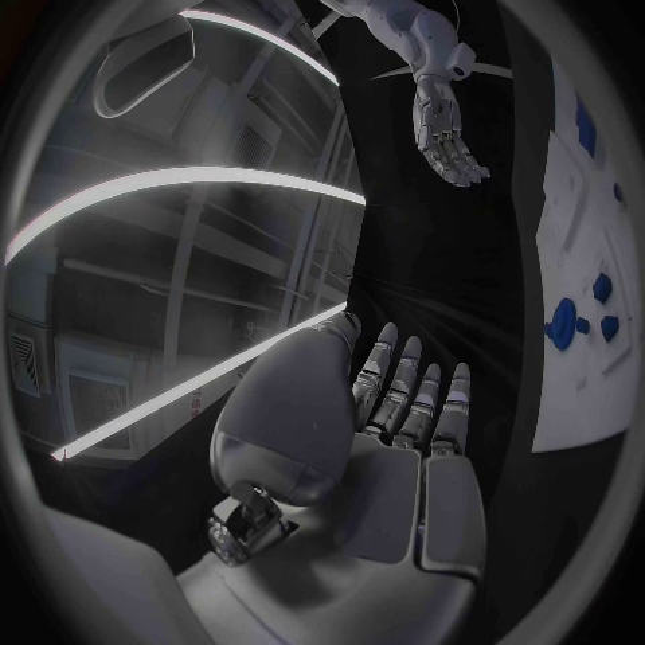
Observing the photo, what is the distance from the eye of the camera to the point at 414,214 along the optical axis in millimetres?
1179

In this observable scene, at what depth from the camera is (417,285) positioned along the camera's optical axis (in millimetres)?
1149

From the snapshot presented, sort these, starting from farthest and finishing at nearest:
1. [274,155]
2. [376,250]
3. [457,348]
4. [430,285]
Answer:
[274,155], [376,250], [430,285], [457,348]

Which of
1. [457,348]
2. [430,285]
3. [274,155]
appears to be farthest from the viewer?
[274,155]

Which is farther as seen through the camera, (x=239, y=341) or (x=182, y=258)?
(x=239, y=341)

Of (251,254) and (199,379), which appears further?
(251,254)

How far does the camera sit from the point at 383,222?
1.39m

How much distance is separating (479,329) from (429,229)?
0.64 m

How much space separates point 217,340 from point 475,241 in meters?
2.71

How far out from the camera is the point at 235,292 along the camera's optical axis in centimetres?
206.5

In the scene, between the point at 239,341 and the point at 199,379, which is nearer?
the point at 199,379

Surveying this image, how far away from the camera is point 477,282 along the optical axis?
33.34 inches

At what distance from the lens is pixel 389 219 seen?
1350 mm

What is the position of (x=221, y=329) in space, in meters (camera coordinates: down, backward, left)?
(0.067, -2.155, 1.343)

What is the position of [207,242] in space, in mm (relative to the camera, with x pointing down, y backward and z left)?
(-676, -1628, 1230)

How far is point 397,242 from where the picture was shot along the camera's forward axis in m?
1.29

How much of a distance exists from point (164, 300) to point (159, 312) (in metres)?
0.11

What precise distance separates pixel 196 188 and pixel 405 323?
6.813 feet

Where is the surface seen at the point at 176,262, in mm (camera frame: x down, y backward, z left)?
(-472, -1411, 1444)

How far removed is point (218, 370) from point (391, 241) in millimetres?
1615

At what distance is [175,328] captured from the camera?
5.006 feet

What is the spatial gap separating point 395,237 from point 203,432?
5.079ft

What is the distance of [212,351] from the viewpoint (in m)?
2.14
